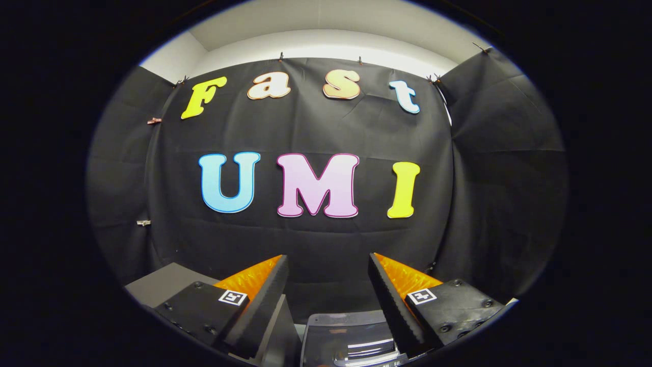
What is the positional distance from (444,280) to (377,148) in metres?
0.868

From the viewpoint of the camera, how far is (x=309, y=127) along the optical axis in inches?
25.08

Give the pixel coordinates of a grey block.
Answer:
[163, 283]

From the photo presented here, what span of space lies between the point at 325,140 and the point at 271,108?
31.6 cm

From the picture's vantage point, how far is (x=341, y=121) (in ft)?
2.128

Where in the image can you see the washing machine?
[351,342]

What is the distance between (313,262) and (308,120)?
2.234ft

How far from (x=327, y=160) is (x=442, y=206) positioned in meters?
0.614

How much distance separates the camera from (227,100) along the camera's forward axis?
61.8 cm

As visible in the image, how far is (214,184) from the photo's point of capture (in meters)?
0.618

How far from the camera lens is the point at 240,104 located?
62.2cm

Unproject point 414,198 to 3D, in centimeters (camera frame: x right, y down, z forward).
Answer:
(37.9, 4.3, 68.9)

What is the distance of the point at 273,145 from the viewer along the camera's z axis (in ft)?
2.088

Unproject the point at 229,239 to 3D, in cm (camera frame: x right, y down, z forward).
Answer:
(-45.0, 25.1, 61.9)

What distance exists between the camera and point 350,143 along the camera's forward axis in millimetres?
652

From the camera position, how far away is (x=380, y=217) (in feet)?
2.171
